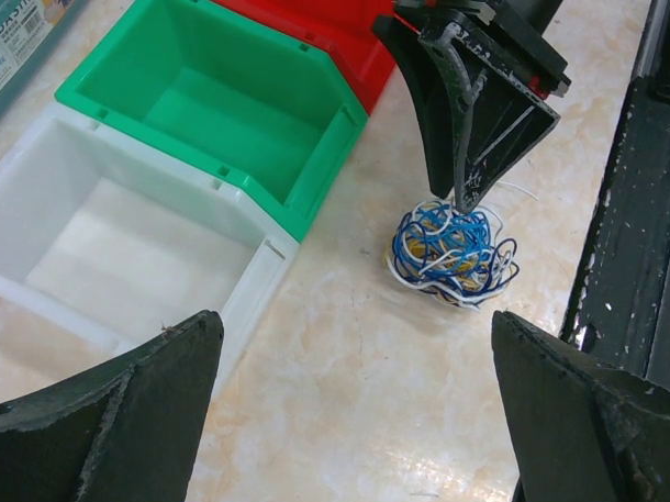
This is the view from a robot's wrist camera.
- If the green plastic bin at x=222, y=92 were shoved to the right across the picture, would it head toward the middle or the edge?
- The middle.
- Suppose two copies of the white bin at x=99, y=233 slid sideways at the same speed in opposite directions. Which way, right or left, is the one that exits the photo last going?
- Right.
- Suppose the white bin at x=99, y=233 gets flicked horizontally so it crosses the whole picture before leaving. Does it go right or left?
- Right.
